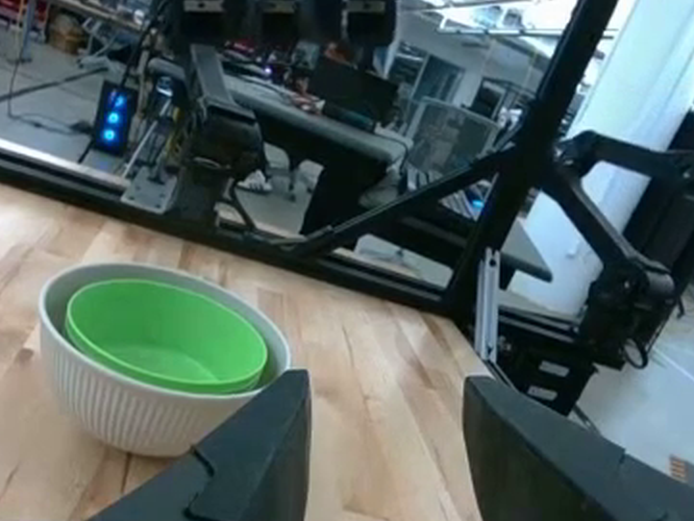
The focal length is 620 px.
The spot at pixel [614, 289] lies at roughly 0.874 m from the camera.
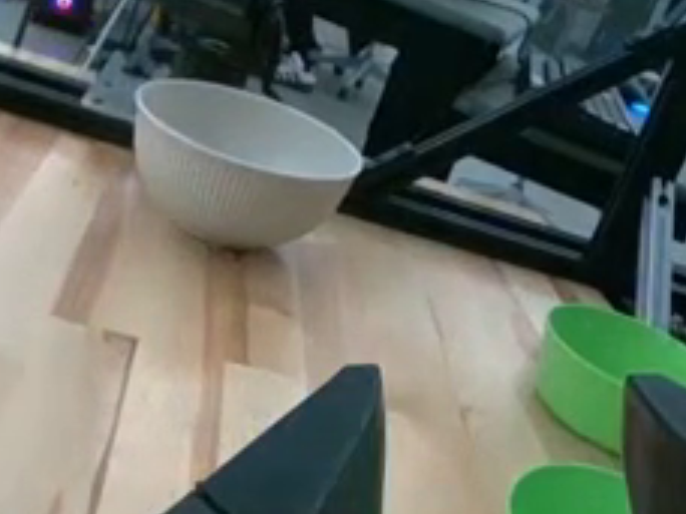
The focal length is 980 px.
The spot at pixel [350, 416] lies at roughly 0.091 m from the camera.
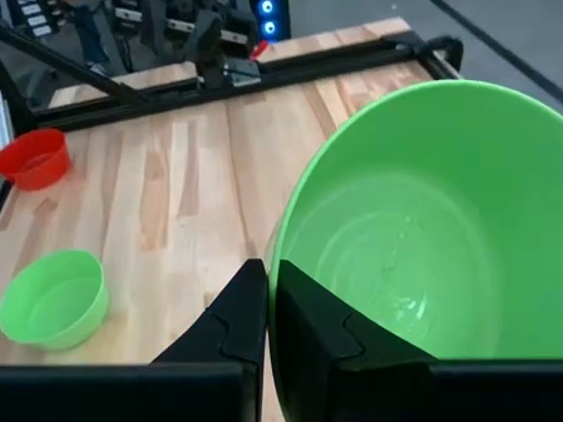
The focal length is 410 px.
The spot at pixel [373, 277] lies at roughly 0.154 m from the camera.
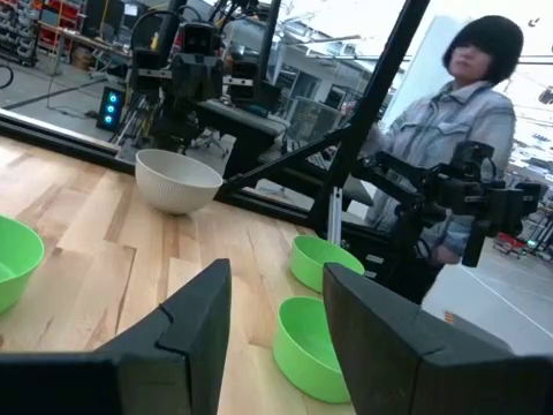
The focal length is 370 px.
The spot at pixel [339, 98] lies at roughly 4.219 m from the camera.
